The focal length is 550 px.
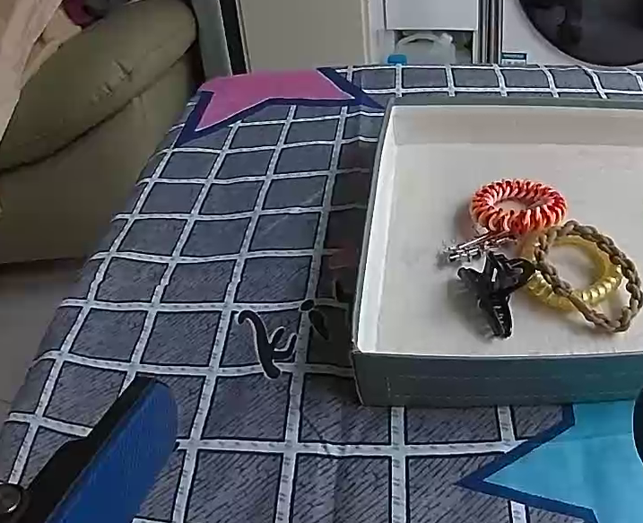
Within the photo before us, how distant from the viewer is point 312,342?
9.86 inches

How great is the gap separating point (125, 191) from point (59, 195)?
128mm

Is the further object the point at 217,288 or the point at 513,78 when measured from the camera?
the point at 513,78

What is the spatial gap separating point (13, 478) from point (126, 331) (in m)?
0.099

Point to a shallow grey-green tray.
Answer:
[632,379]

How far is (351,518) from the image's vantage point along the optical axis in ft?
0.610

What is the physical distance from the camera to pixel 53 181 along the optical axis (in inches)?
35.86

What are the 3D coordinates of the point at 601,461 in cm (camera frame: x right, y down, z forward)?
(10.4, 7.9, 18.3)

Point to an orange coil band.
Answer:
(517, 204)

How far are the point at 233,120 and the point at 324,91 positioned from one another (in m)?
0.080

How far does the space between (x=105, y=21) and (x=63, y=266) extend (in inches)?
21.82

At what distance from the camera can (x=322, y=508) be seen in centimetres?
19.2

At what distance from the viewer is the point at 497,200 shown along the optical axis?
0.966 feet

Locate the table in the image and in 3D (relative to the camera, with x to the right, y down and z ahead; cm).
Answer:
(238,239), at (-4.9, -1.3, 32.0)

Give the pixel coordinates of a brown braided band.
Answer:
[587,276]

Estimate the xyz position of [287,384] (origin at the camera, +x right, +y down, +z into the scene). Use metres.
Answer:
(-0.015, 0.053, 0.235)

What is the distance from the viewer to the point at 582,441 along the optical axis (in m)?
0.191

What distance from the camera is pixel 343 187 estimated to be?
34.1cm

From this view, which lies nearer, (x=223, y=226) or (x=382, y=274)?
(x=382, y=274)

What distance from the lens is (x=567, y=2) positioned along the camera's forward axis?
1089 mm
